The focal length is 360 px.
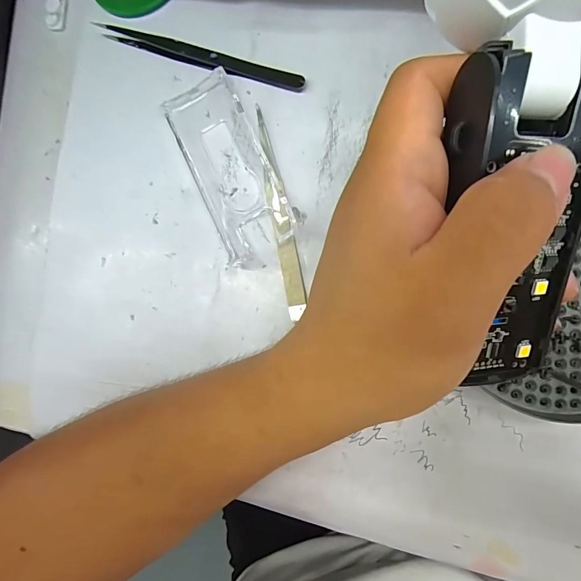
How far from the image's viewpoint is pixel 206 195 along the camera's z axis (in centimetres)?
21.5

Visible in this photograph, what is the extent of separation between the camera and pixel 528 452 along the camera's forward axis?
0.564ft

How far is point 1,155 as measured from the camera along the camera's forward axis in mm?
256

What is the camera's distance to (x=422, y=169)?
4.01 inches

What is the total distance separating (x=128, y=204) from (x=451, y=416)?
0.223m

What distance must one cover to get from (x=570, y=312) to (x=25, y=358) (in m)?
0.326

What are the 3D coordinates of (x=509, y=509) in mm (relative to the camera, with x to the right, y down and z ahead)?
(113, 113, 172)

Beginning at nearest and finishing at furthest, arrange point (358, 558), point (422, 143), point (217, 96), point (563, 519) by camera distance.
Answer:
point (422, 143), point (563, 519), point (217, 96), point (358, 558)

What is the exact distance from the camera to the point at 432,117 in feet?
0.353

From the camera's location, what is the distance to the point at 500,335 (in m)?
0.124

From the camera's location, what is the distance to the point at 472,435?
17.8cm

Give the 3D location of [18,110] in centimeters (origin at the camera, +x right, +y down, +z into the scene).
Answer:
(-18.0, -11.9, 25.7)

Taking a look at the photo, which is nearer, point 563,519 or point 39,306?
point 563,519

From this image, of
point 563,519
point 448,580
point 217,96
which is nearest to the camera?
point 563,519

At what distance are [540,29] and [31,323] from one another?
290 mm

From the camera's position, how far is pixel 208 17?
223 millimetres

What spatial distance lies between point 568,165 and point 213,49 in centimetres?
20.2

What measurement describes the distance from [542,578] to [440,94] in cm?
23.2

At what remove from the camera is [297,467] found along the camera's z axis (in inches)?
7.82

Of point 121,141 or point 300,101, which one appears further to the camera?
point 121,141

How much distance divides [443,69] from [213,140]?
14.5 cm

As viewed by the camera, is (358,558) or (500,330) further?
(358,558)

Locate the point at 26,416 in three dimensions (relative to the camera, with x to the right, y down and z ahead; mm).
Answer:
(-179, 86, 256)
